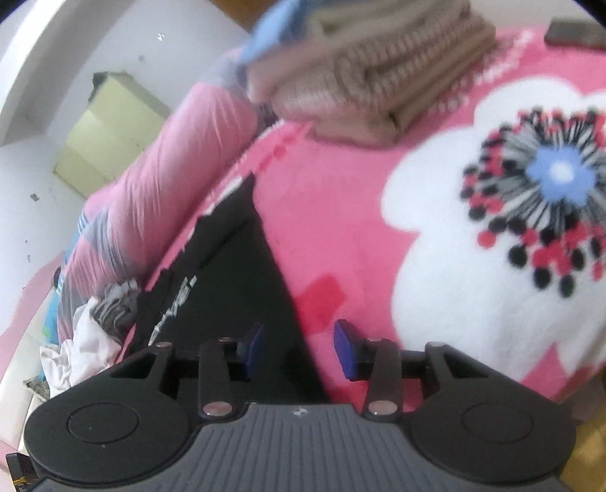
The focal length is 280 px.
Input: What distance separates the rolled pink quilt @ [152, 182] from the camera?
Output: The depth is 26.8 inches.
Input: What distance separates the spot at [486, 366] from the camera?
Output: The depth is 2.6 inches.
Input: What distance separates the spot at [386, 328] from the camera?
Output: The depth is 5.4 inches.
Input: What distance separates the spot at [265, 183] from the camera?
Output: The depth is 18.5 inches.
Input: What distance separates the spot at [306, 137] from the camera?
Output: The depth is 18.5 inches.
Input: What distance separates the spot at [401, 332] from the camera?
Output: The depth is 5.1 inches.
